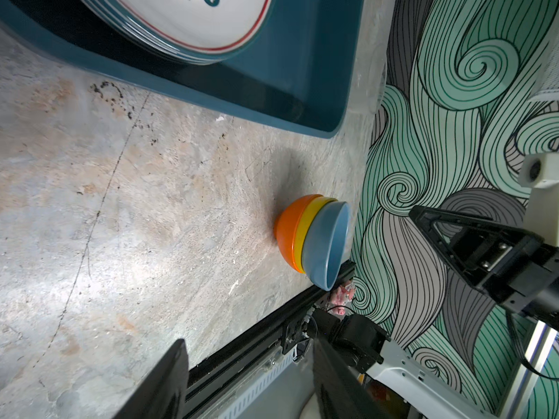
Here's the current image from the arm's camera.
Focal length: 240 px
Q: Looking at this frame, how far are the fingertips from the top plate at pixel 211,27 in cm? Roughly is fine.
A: Straight-line range from the fingertips to the top plate at pixel 211,27: 21 centimeters.
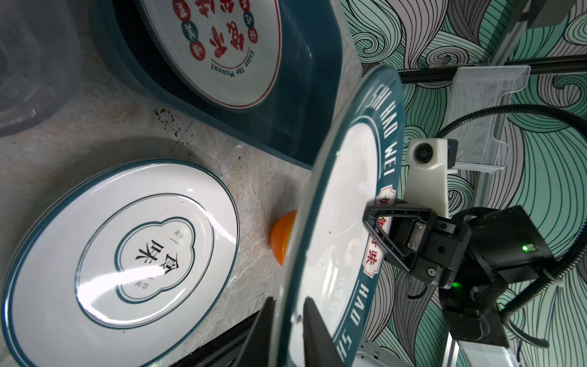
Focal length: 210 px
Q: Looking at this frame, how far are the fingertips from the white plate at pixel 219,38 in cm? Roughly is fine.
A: Straight-line range from the fingertips to the white plate at pixel 219,38: 27 centimeters.
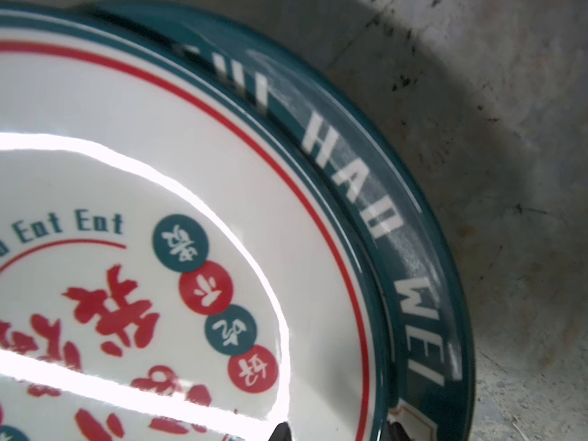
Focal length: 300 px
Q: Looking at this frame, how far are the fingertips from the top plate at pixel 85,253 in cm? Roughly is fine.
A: Straight-line range from the fingertips to the top plate at pixel 85,253: 10 centimeters.
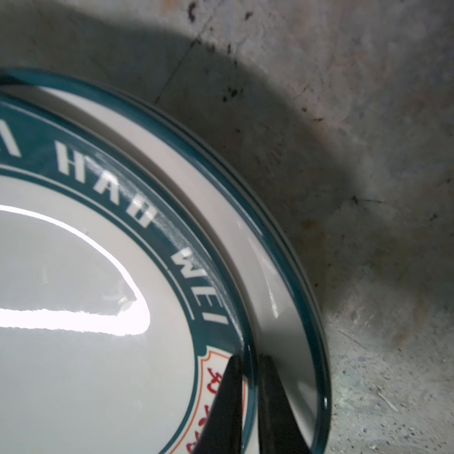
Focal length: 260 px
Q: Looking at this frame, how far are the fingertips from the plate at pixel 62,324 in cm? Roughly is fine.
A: Straight-line range from the fingertips to the plate at pixel 62,324: 8 centimeters.
